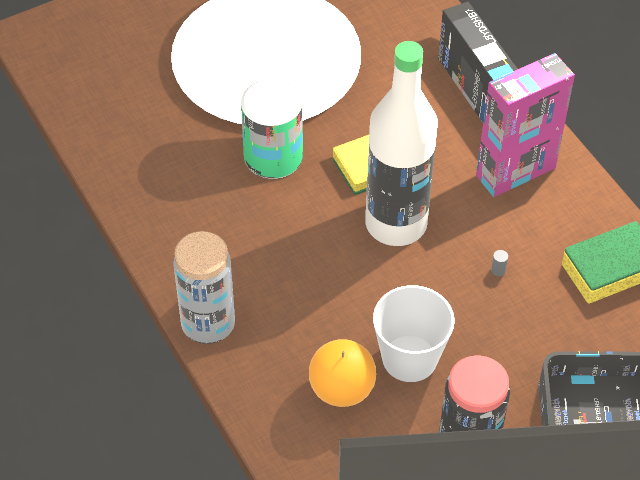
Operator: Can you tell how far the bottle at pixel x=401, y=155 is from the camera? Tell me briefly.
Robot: I'd estimate 1.71m.
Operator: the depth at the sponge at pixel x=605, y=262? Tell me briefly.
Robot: Roughly 1.80m from the viewpoint.
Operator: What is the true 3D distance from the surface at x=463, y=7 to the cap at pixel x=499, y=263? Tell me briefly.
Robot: I'd say 0.36m.
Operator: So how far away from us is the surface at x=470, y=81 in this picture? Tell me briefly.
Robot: Somewhere near 1.95m.
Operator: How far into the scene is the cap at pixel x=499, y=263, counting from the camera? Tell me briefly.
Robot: Depth: 1.80m.
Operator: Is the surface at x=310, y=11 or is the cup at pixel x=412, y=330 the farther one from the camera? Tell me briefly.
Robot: It would be the surface at x=310, y=11.
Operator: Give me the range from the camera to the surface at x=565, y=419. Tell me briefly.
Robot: Approximately 1.71m.
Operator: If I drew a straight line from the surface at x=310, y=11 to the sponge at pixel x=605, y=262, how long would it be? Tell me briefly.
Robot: Looks like 0.55m.
